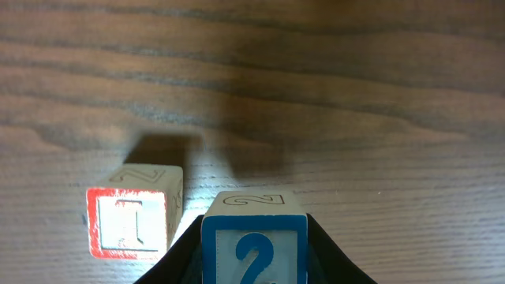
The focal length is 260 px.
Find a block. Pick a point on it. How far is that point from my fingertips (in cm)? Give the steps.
Where the fingertips would meet: at (249, 234), depth ≈ 9.5 cm
Block: at (255, 223), depth ≈ 7.5 cm
Ahead = object depth - fingertip depth = 7.5 - 9.5 = -2.0 cm
Right of the fingertips ≈ 0.2 cm
Down from the fingertips ≈ -1.1 cm
Total distance = √(ahead² + right² + down²) = √((-2.0)² + 0.2² + (-1.1)²) = 2.3 cm
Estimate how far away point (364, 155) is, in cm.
12.9
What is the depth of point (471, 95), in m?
0.126
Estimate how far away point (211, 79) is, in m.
0.117
